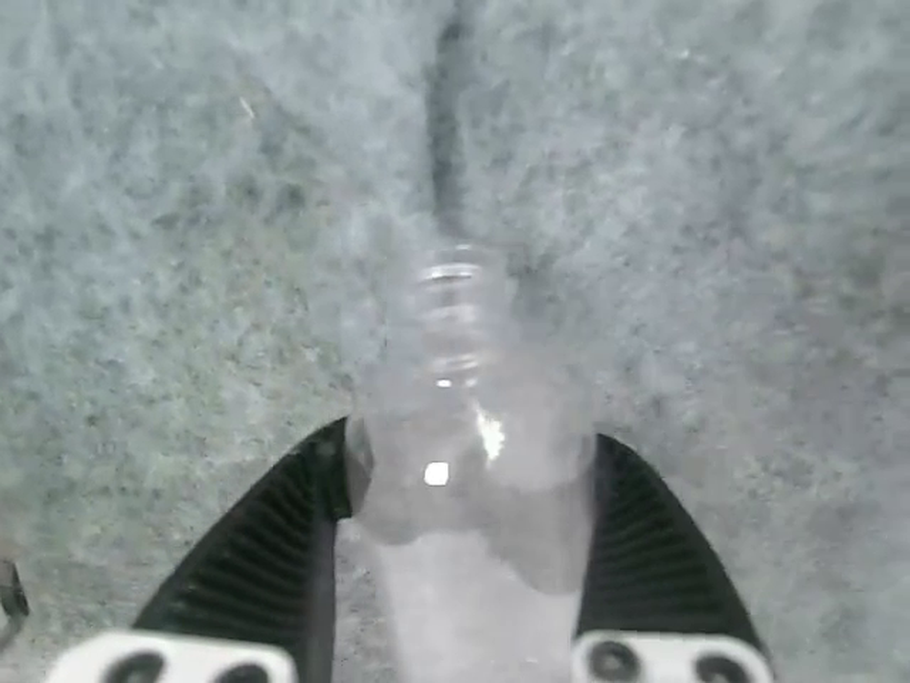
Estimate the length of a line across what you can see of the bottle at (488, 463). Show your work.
Physical size ≈ 4.7 cm
Opposite edges: (347, 463), (592, 463)
Apparent size = 592 - 347 = 245 px
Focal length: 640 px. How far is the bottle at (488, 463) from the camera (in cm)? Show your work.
Depth = focal length * physical size / apparent size = 640 * 4.7 / 245 = 12.3 cm
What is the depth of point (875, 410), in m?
0.13
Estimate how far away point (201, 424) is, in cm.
14.0
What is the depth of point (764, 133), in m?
0.10
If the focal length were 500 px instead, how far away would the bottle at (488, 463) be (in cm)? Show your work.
Depth = focal length * physical size / apparent size = 500 * 4.7 / 245 = 9.6 cm
